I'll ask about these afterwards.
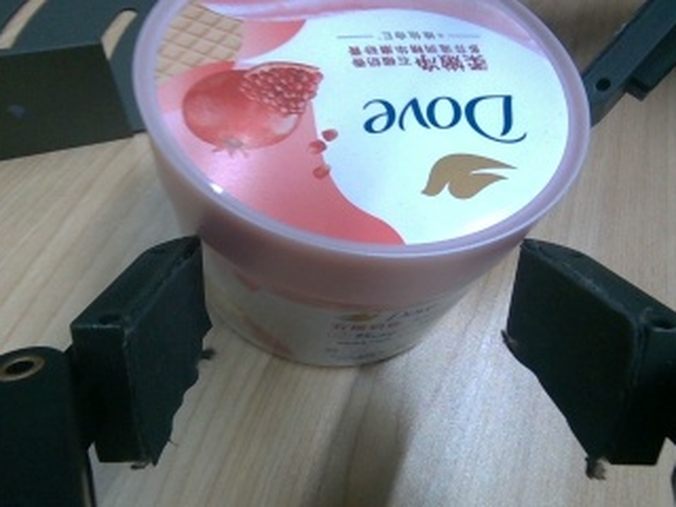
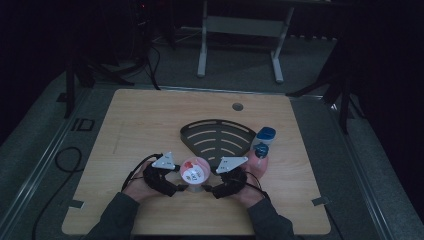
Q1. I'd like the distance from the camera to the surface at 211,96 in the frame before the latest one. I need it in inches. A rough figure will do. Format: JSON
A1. {"estimate_in": 3}

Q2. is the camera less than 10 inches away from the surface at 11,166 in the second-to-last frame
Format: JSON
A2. {"estimate": true}

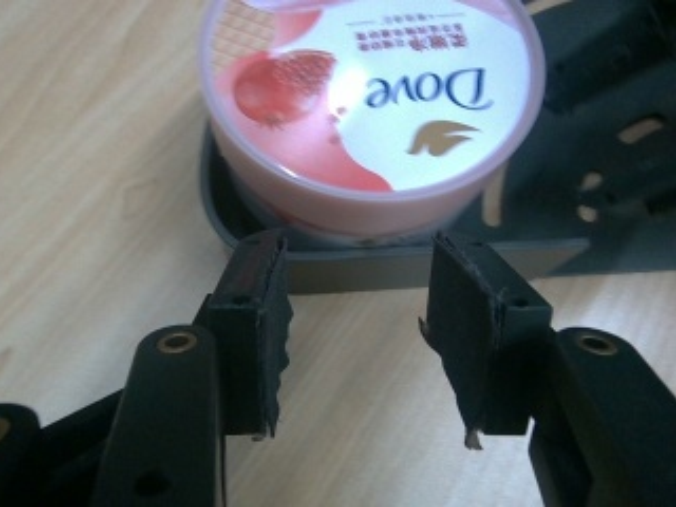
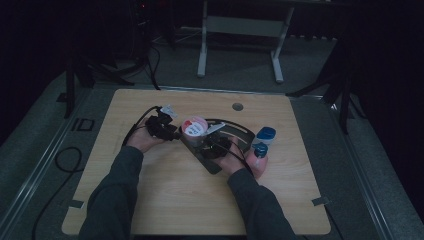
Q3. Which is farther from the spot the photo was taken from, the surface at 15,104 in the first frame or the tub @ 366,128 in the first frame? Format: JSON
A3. {"estimate": "surface at 15,104 in the first frame"}

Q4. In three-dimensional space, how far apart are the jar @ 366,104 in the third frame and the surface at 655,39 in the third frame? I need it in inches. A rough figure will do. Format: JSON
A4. {"estimate_in": 4}

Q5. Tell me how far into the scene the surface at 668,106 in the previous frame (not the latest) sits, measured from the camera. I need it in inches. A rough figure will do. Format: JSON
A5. {"estimate_in": 9}

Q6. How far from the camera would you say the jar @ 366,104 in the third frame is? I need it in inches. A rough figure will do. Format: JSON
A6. {"estimate_in": 5}

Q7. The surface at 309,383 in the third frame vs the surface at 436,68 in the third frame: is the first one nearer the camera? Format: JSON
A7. {"estimate": false}

